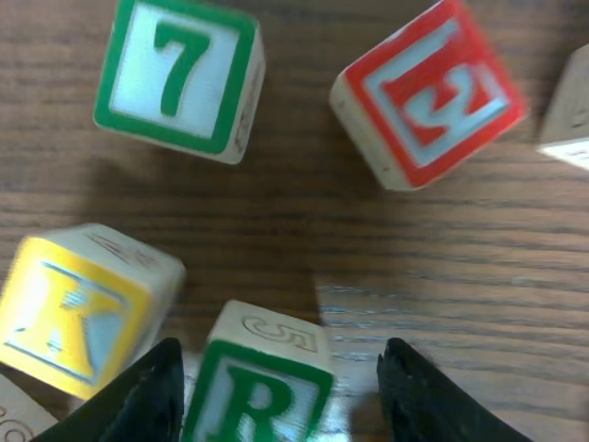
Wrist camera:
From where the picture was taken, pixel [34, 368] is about 8.7 cm away.
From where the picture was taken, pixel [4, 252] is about 11.5 cm away.
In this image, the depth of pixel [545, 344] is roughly 12.1 cm.
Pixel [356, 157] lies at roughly 11.6 cm from the camera.
